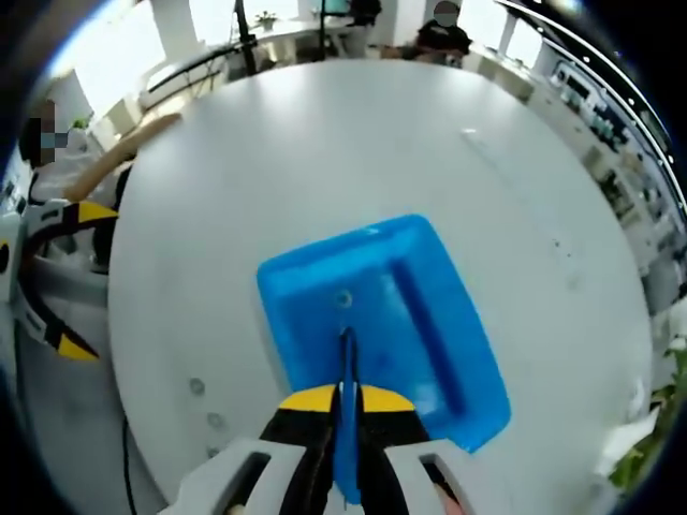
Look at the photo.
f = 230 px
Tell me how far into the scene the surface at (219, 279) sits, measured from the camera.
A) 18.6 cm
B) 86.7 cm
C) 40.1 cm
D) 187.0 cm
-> A
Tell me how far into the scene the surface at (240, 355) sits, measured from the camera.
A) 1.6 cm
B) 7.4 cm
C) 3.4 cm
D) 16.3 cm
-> D
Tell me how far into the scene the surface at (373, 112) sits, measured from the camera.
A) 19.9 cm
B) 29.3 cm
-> B
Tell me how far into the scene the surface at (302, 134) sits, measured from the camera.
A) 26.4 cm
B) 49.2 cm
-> A
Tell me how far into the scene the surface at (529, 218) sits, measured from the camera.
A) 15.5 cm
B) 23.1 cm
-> B
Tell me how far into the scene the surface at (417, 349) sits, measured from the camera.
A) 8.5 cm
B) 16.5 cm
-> B
